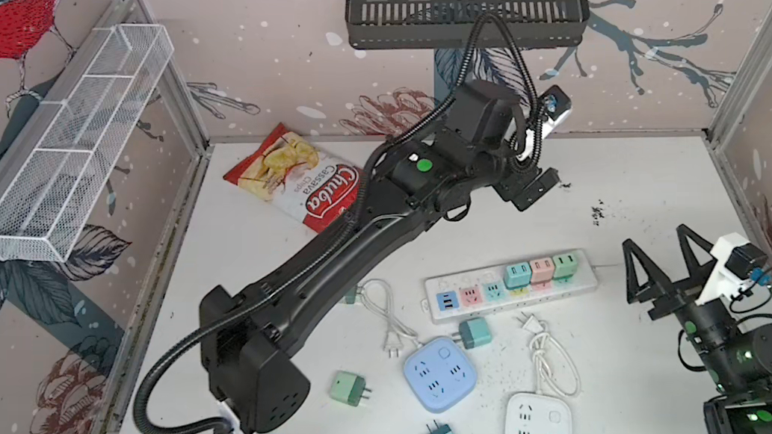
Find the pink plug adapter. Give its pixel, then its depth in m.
(542, 269), 0.936 m
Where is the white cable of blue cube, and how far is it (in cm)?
(388, 318), 94.8 cm
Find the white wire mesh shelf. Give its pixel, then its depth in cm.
(41, 219), 70.6 cm
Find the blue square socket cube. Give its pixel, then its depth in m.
(441, 374), 0.863 m
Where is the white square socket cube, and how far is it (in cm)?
(539, 426), 81.0 cm
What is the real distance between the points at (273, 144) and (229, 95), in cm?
15.6
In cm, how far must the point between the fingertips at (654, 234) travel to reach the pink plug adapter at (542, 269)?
24.8
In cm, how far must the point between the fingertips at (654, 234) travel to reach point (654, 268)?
8.2
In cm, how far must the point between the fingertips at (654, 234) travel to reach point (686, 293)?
10.4
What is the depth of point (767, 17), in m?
1.04
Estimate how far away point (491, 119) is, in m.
0.57
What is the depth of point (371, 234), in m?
0.51
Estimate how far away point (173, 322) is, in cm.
96.2
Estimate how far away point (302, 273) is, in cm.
47.5
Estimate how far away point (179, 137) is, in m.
1.22
